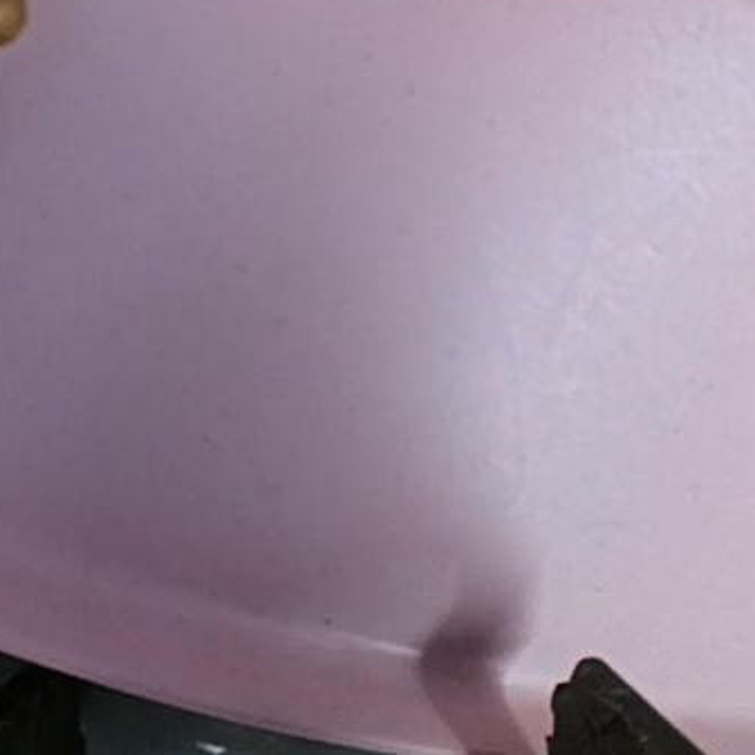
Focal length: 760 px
fingertip-to-pink tray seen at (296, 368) distance (m): 0.05
